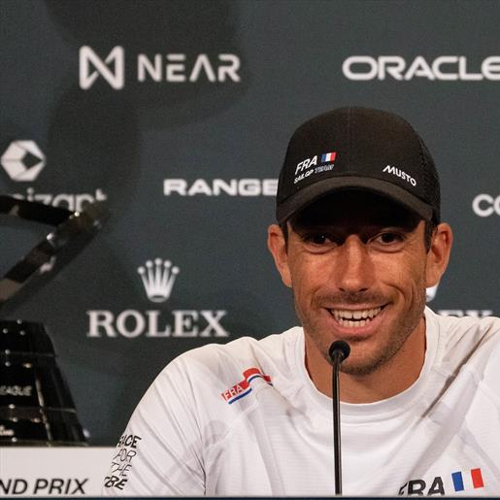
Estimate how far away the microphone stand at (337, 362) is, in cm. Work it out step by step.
Opposite edges: (339, 340), (339, 495)
Real size: about 14.2 cm
Size in pixels = 495 - 340 = 155 px
Focal length: about 7380 px
Depth = focal length * real size / size in pixels = 7380 * 14.2 / 155 = 676.1 cm
